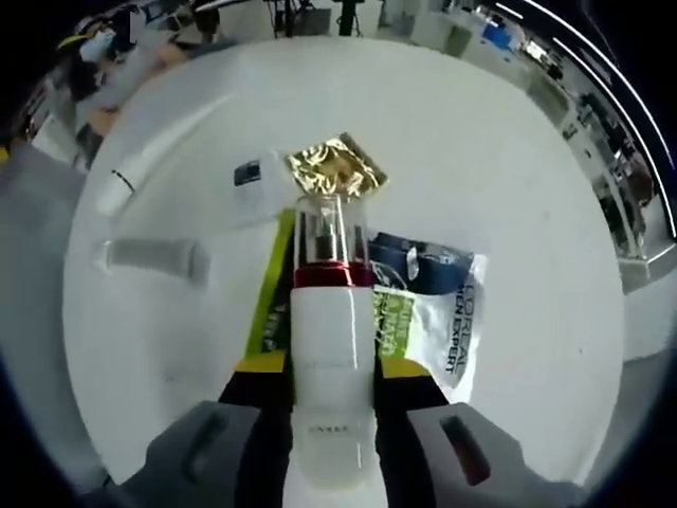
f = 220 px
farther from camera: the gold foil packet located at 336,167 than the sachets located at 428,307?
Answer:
yes
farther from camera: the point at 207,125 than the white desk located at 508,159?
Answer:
no
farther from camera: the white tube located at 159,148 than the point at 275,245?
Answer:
yes
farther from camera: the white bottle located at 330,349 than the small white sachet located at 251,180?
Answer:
no
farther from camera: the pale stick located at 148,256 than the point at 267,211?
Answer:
no
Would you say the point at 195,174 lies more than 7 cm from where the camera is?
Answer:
yes
